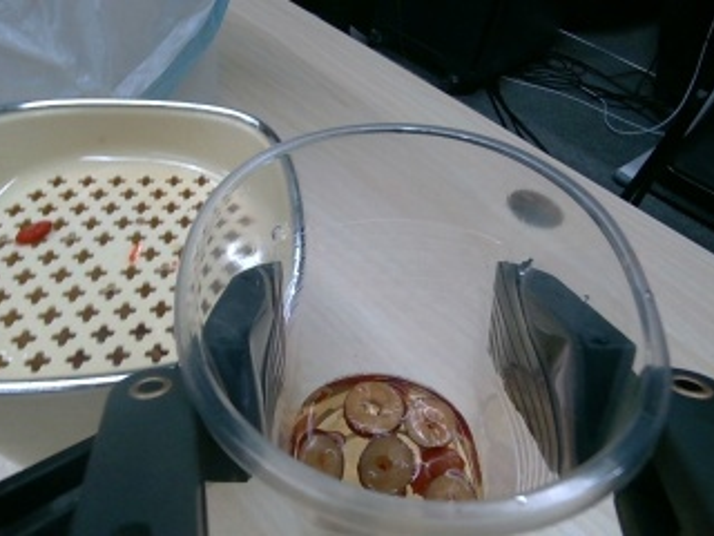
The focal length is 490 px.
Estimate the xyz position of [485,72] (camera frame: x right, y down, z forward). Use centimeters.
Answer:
(46.8, -71.5, 177.7)

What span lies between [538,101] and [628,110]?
1.235 ft

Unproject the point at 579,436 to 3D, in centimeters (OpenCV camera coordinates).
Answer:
(3.4, 2.6, 7.5)

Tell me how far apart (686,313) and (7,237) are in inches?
16.81

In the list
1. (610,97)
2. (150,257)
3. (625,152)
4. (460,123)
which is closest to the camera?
(150,257)

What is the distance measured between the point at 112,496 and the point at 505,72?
83.39 inches

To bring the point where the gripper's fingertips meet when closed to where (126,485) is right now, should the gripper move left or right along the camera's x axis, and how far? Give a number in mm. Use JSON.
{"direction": "left", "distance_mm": 32}

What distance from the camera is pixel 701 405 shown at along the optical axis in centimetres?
6.7

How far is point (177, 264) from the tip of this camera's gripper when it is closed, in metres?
0.112

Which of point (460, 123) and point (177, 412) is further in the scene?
point (460, 123)

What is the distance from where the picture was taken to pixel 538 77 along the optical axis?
200.7 centimetres

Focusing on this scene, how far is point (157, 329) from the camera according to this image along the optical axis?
0.564 ft

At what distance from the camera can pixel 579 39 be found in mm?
2110

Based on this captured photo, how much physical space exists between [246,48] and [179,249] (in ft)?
1.350

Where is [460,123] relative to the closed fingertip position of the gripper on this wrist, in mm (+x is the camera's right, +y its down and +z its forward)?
(99, -153, 382)

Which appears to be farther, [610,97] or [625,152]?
[610,97]

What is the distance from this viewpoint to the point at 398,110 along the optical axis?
1.618ft

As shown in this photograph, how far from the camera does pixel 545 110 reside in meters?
1.831

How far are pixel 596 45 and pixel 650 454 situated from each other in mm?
2451

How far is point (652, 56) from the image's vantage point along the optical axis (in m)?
1.941

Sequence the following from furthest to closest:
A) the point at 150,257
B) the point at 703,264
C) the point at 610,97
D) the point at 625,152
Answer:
the point at 610,97 → the point at 625,152 → the point at 703,264 → the point at 150,257

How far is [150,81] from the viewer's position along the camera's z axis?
0.317 m

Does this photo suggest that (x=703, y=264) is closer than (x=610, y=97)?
Yes

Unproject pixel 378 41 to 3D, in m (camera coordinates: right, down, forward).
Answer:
(0.079, -0.857, 1.831)

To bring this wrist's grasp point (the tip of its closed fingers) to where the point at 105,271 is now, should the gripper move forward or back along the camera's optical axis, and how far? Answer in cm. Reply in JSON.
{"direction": "forward", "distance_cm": 7.3}

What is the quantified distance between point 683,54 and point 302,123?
1.912 m

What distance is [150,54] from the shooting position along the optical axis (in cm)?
31.1
